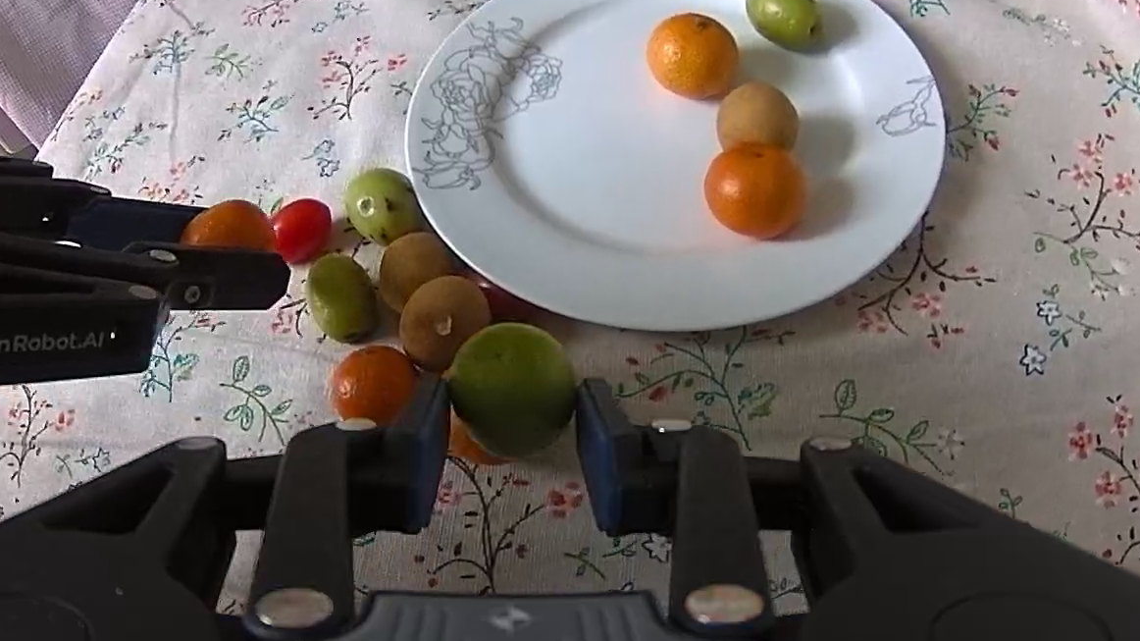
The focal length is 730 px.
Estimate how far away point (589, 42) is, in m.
0.310
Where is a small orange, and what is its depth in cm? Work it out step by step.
Pixel: (695, 55)
Opposite edges: (647, 44), (737, 66)
Apparent span = sqrt((737 - 647)**2 + (66 - 44)**2) = 93 px
True span ~ 3.5 cm
Distance = focal length * true span / apparent span = 730 * 3.5 / 93 = 27.5 cm
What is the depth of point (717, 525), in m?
0.071
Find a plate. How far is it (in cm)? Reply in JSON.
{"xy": [558, 170], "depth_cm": 27.0}
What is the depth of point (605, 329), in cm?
22.5
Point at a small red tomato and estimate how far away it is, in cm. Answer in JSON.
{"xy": [302, 228], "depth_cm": 27.2}
